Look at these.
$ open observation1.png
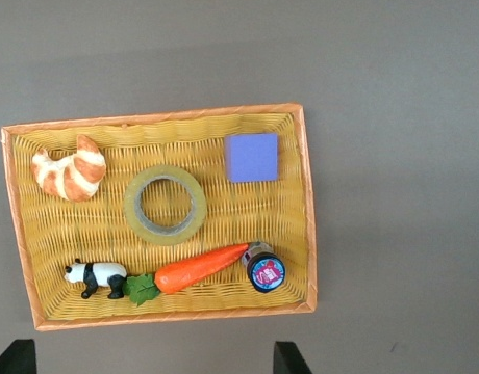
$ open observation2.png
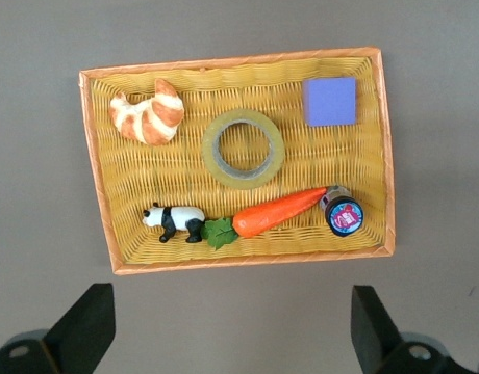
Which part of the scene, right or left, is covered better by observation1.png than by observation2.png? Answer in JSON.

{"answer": "right"}

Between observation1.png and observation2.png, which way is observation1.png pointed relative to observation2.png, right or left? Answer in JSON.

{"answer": "right"}

